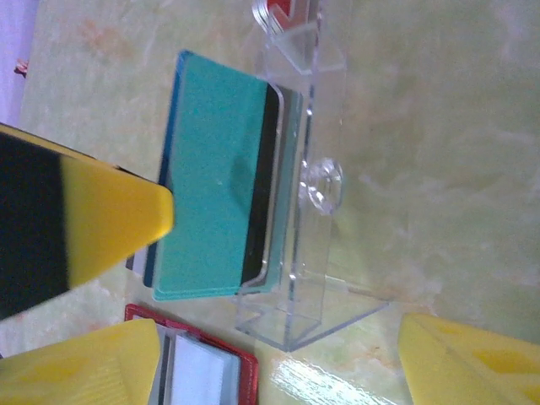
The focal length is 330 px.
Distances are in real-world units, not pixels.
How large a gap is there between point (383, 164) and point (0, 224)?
0.543 ft

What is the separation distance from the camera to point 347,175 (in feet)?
0.636

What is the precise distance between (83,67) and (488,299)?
507 mm

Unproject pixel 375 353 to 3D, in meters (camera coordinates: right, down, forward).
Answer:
(0.055, 0.080, 0.174)

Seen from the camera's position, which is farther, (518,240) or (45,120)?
(45,120)

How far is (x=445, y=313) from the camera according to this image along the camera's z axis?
0.156 m

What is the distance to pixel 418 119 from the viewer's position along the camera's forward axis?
173 millimetres

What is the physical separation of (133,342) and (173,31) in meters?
0.317

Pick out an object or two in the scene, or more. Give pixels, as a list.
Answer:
- teal card (215, 177)

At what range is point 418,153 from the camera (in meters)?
0.171

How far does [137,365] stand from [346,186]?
14.5cm

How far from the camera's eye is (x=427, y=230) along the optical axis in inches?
6.49

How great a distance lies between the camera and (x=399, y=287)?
17.0 cm

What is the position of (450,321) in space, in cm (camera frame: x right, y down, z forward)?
(4.5, 3.0, 8.2)

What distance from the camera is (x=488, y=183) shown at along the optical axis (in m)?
0.151

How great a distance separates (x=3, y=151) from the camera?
0.074 meters

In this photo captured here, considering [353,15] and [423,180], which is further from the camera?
[353,15]
